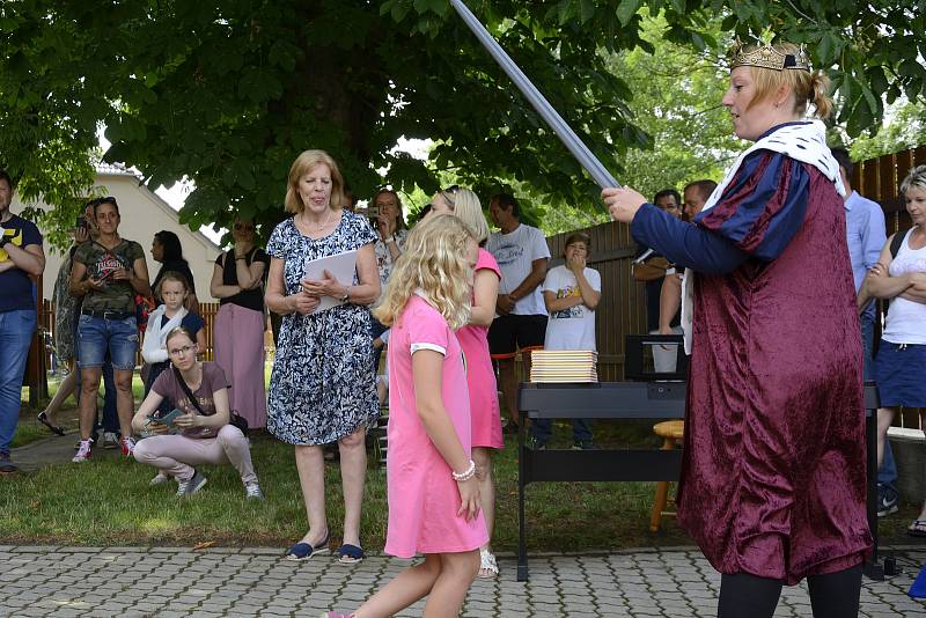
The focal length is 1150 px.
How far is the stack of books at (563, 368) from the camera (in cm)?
581.6
